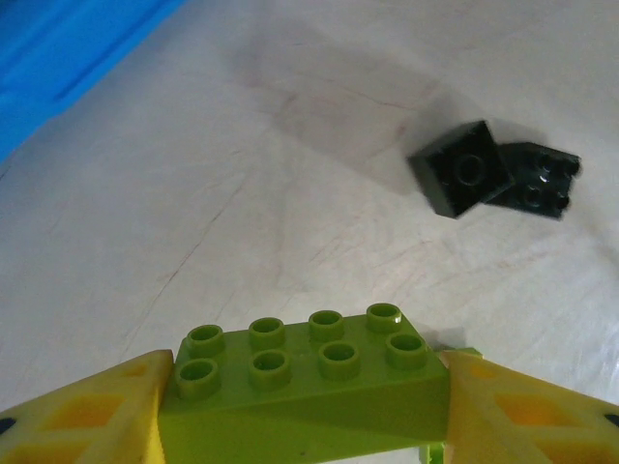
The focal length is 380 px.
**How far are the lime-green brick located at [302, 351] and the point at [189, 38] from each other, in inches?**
About 5.5in.

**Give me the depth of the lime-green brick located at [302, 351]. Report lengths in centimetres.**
The lime-green brick located at [302, 351] sits about 9.0cm away.

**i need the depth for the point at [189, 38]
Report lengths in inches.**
Maybe 6.2in.

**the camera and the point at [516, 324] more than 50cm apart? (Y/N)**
N.

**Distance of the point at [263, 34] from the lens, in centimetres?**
The point at [263, 34] sits about 16.3cm away.

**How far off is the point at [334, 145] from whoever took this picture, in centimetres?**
Roughly 17.6cm.

